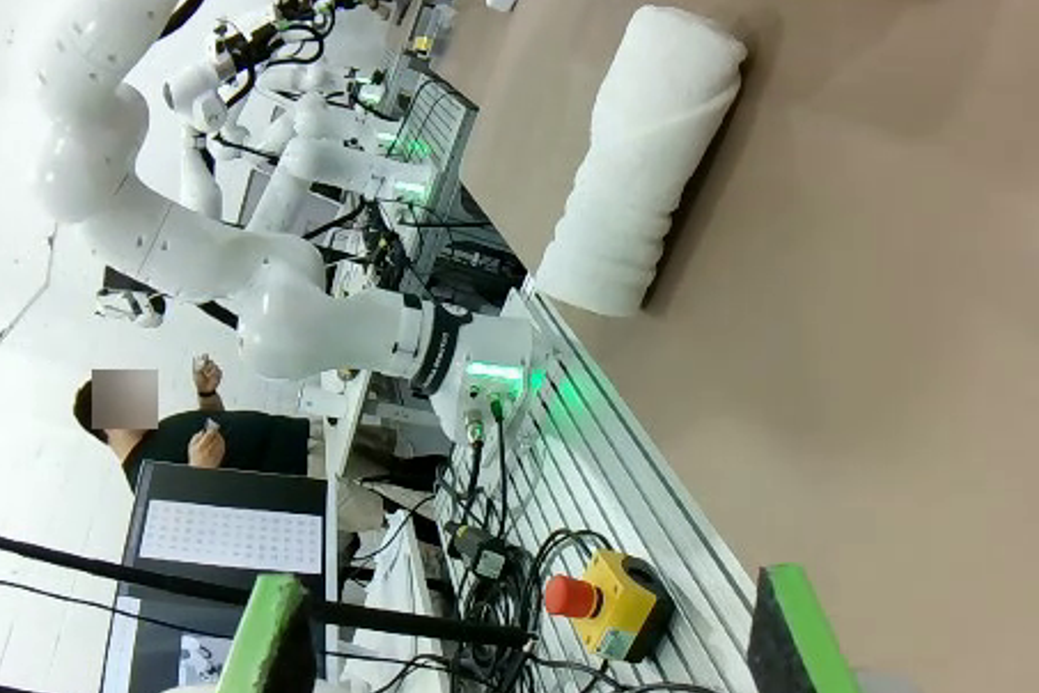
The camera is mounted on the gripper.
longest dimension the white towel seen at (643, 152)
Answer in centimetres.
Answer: I'd say 21.9 cm.
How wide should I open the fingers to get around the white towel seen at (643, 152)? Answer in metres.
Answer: Something like 0.072 m.
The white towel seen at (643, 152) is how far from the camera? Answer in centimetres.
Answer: 53.4 cm or so.
